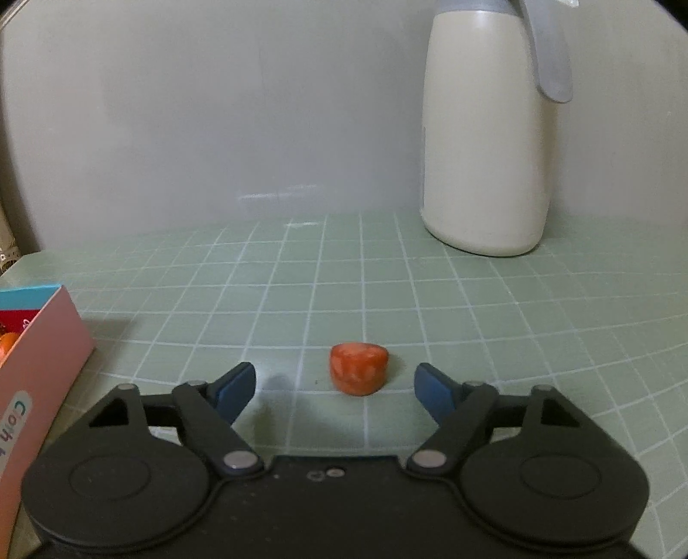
which farther the cream thermos jug @ [485, 142] or the point at [366, 203] ... the point at [366, 203]
the point at [498, 189] depth beyond the point at [121, 354] ... 3.0 cm
estimated depth of the point at [385, 440] ... 13.5 cm
distance camera to the point at [185, 239] ... 33.5 cm
camera range to the point at [90, 255] ... 34.1 cm
the point at [498, 189]–the cream thermos jug @ [485, 142] distance ... 3.9 cm
depth reading for the point at [154, 363] ... 18.2 cm
